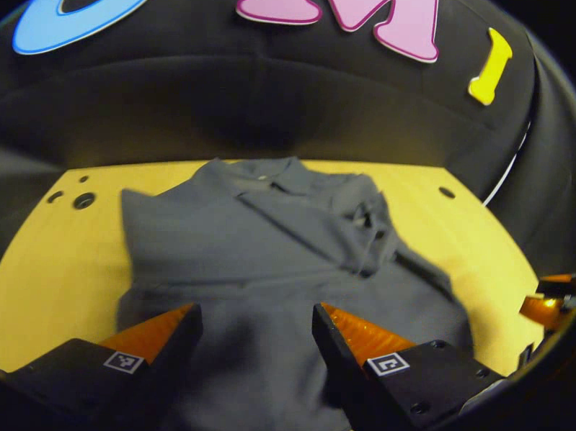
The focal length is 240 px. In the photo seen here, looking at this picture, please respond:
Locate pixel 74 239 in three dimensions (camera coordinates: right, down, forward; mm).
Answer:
(-333, 50, 247)

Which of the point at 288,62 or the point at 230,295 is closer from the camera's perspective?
the point at 230,295

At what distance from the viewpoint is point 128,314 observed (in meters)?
0.180

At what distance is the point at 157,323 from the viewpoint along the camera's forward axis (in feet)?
0.326

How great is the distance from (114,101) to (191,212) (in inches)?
10.45

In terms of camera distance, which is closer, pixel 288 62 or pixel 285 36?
pixel 285 36

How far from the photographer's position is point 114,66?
19.7 cm

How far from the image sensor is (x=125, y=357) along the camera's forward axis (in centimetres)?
5.6

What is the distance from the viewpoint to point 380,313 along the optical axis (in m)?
0.230

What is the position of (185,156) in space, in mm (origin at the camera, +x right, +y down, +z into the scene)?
(-213, -141, 436)

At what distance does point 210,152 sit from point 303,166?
0.195 meters

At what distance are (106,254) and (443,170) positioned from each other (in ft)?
2.883

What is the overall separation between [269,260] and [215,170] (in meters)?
0.236

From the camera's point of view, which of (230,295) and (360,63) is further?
(360,63)

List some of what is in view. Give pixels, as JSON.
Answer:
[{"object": "desk", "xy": [51, 281]}]

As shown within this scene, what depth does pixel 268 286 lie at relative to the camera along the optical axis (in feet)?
0.791

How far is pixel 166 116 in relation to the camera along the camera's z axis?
0.324 meters

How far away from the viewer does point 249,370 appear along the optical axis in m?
0.170
